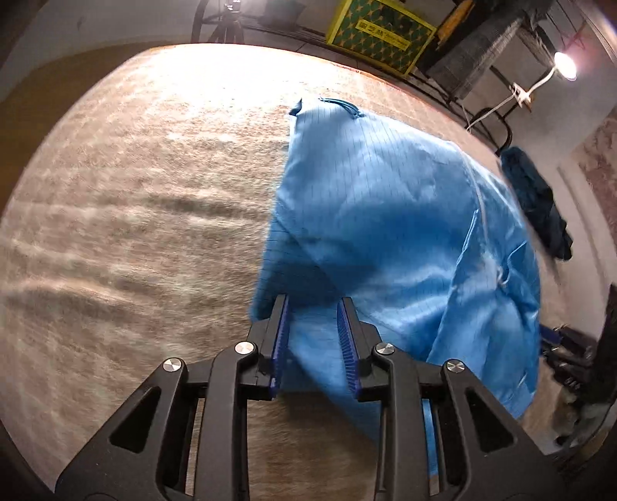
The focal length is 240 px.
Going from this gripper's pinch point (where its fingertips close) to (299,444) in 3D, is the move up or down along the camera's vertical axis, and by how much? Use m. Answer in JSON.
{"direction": "down", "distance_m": 0.079}

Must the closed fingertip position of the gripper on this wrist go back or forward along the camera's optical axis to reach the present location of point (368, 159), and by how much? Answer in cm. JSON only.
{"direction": "forward", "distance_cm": 2.4}

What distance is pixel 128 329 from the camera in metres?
0.105

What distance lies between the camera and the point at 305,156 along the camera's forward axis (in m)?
0.154

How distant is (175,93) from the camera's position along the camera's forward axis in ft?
0.639

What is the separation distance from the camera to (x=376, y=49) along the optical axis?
61.3 cm

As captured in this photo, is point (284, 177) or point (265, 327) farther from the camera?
point (284, 177)

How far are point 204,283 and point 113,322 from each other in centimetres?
6.8

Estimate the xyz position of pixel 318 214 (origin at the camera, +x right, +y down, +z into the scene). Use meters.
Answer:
(0.006, -0.017, 0.140)

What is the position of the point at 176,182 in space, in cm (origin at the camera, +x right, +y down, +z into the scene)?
(-9.8, -4.6, 15.3)

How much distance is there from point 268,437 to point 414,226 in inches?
6.20

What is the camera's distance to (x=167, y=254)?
131mm

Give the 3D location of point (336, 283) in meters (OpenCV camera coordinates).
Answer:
(0.015, 0.023, 0.135)

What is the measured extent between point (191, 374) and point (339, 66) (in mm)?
453

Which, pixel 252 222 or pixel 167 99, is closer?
pixel 252 222

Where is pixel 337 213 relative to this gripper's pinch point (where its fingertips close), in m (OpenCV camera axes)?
(0.017, -0.053, 0.009)

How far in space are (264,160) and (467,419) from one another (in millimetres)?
201

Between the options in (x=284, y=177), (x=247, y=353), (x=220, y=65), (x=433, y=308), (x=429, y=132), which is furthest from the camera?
(x=429, y=132)

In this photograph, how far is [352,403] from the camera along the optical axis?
9.7 cm

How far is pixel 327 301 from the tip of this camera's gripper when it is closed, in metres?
0.011

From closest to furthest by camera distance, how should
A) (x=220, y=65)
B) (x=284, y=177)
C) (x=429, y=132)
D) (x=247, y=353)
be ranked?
(x=247, y=353), (x=284, y=177), (x=220, y=65), (x=429, y=132)

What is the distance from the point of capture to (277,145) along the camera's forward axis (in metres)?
0.194

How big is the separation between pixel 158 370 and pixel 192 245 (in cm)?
9.2

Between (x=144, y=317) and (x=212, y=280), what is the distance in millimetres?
50

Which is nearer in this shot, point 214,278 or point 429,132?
point 214,278

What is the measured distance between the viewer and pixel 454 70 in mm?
529

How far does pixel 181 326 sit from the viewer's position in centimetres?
11.7
